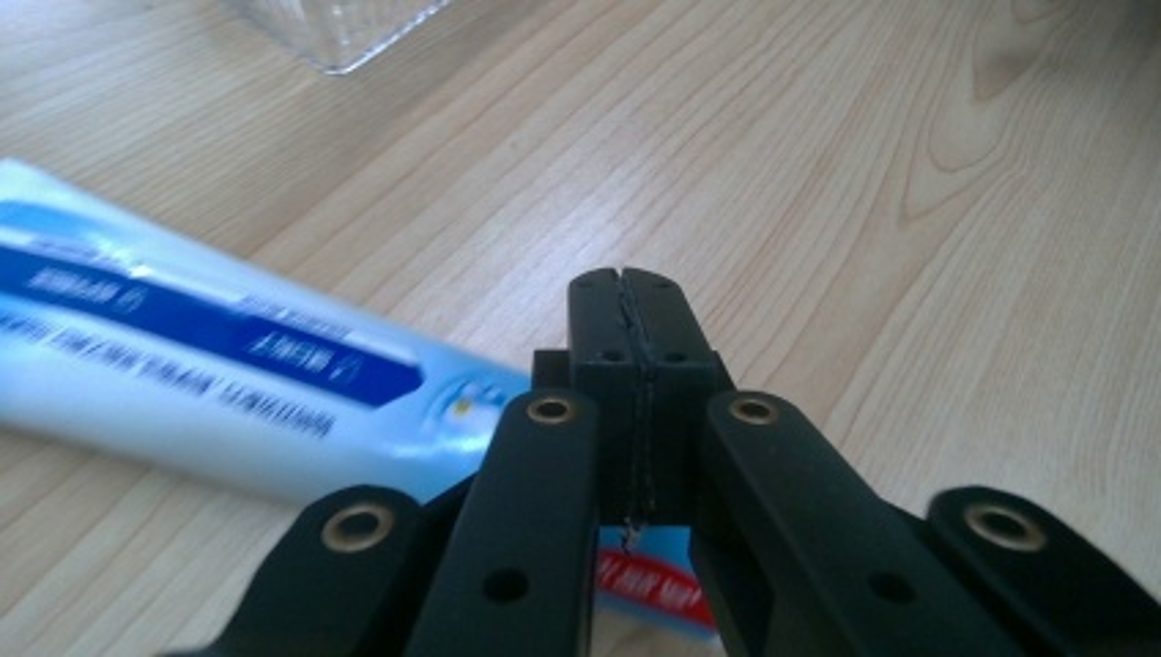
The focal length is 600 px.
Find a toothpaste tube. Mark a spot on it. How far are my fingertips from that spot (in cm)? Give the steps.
Where the fingertips would meet: pixel (633, 339), depth: about 11.2 cm
Toothpaste tube: pixel (182, 362), depth: about 11.0 cm
Ahead = object depth - fingertip depth = 11.0 - 11.2 = -0.2 cm
Right of the fingertips: about -8.4 cm
Down from the fingertips: about 0.4 cm
Straight-line distance = sqrt(ahead^2 + right^2 + down^2) = sqrt((-0.2)^2 + (-8.4)^2 + 0.4^2) = 8.4 cm
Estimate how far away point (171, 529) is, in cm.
12.3
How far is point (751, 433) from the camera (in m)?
0.072
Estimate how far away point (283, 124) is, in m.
0.168
